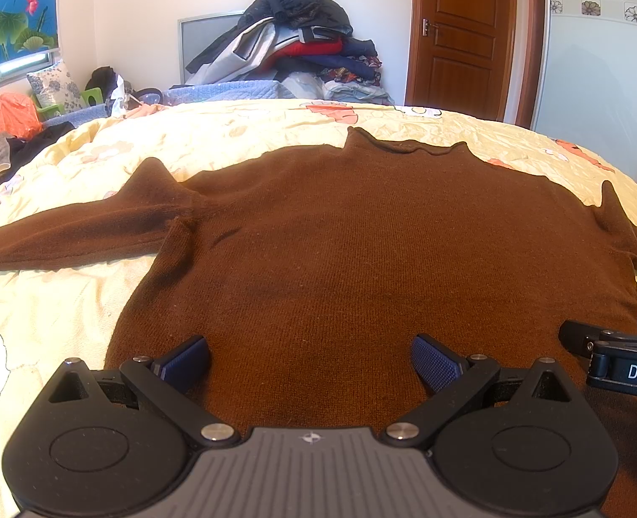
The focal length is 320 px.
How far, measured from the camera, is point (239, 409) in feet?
0.37

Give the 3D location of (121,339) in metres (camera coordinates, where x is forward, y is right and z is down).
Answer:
(0.131, -0.097, 0.040)

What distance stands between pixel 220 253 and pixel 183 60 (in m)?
2.60

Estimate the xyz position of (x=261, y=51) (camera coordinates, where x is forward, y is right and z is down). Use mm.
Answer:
(1476, -309, -1163)

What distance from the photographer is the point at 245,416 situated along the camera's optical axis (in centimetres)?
11.0

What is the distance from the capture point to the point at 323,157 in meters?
0.30

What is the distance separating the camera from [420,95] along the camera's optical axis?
2.13 meters

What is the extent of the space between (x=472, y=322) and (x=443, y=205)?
0.12 metres

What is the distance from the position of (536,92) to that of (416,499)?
5.502 ft

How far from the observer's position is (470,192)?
0.27m

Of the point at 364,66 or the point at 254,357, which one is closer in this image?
the point at 254,357

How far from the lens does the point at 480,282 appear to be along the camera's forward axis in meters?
0.17

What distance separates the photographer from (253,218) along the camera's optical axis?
21.1 centimetres

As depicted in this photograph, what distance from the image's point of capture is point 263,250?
185 millimetres

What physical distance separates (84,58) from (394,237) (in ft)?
9.98

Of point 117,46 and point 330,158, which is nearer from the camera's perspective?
point 330,158

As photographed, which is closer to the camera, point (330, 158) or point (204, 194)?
point (204, 194)

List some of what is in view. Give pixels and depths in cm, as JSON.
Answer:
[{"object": "yellow bedspread", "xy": [54, 303], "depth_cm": 15.5}]
